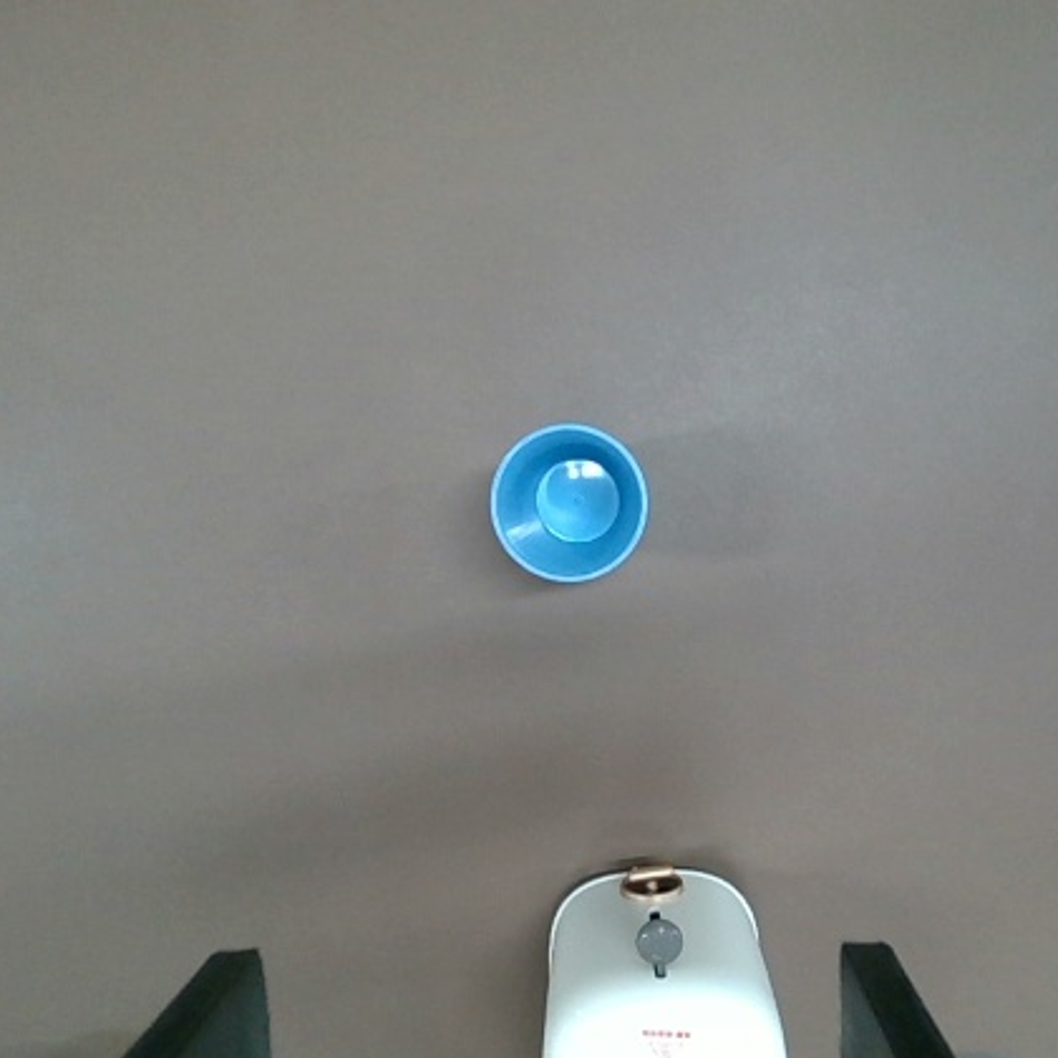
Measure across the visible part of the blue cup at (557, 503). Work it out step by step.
Real size ≈ 8.8 cm
Opposite edges: (492, 503), (646, 503)
Size in the image = 646 − 492 = 154 px
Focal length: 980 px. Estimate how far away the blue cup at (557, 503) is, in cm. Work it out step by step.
Depth = focal length × real size / size in the image = 980 × 8.8 / 154 = 56.0 cm
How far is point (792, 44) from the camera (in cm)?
57.8
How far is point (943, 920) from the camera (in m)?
0.650
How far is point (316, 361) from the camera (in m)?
0.611
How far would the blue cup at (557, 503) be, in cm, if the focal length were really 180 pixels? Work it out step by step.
Depth = focal length × real size / size in the image = 180 × 8.8 / 154 = 10.3 cm
